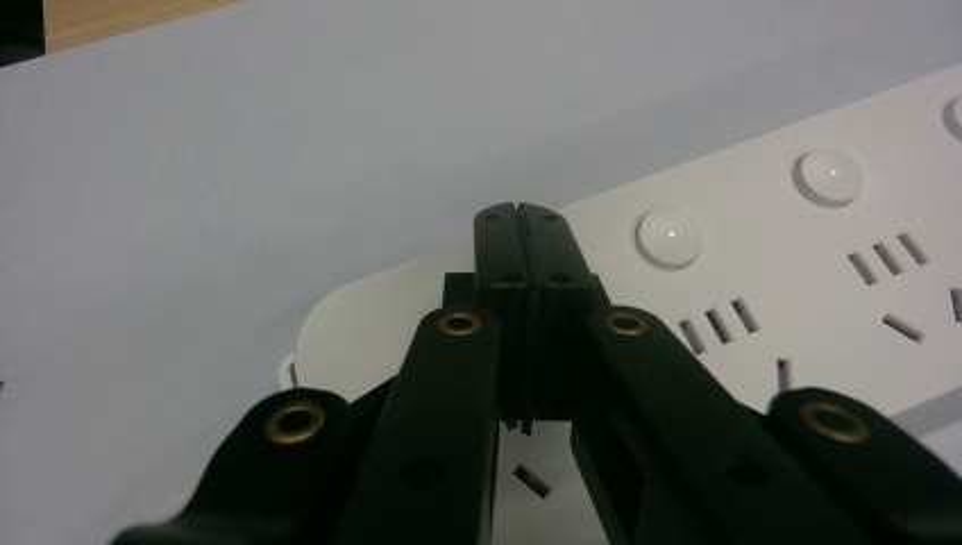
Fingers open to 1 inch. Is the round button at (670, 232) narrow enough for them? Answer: yes
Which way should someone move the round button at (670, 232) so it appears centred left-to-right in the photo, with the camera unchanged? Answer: left
